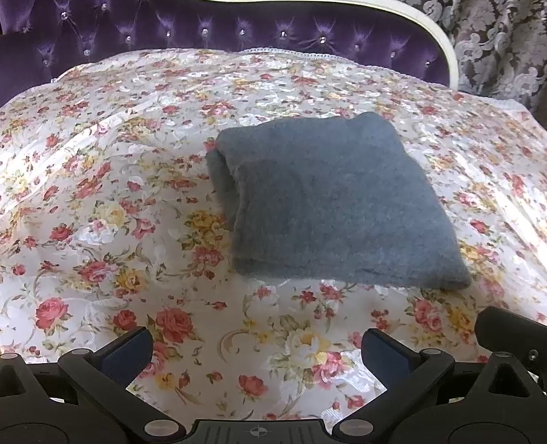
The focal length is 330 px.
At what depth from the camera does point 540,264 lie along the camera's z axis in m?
0.264

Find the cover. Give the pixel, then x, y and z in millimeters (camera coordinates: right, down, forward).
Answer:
(84, 207), at (-174, -17, 270)

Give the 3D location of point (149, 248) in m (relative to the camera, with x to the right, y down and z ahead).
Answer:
(-0.098, 0.020, 0.246)

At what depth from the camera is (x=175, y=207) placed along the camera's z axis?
0.931ft

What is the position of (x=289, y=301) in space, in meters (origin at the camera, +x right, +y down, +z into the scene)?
(0.011, 0.053, 0.216)

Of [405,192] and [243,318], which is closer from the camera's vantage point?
[243,318]

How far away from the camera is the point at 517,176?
436mm

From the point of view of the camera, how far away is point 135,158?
1.085 ft

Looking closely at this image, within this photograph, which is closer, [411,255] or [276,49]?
[411,255]

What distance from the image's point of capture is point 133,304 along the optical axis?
19.5 centimetres

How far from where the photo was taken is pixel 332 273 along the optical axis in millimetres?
214

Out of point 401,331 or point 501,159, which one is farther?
point 501,159

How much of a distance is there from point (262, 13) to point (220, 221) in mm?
639

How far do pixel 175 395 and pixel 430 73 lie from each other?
901 mm

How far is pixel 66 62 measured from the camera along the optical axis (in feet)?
2.001

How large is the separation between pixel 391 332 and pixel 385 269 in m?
0.043

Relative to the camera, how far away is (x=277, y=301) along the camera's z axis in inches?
8.50

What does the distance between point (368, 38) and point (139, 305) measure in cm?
78.0
